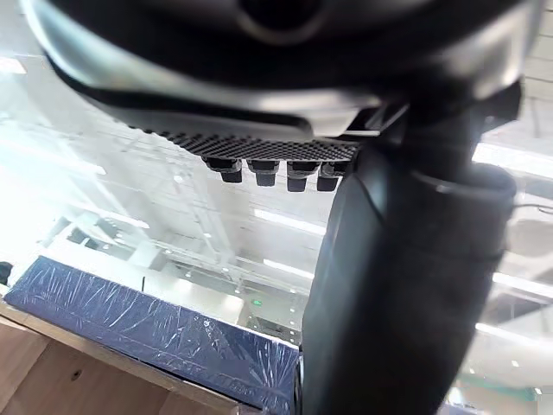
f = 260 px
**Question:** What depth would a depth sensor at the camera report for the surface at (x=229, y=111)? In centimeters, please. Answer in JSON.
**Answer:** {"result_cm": 4.8}

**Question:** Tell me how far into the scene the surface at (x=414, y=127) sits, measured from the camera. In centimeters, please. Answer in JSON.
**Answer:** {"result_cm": 4.5}

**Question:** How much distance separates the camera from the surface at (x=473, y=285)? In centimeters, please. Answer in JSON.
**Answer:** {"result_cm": 4.5}

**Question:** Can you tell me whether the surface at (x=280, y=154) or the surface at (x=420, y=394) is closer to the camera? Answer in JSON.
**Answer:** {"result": "surface at (x=420, y=394)"}

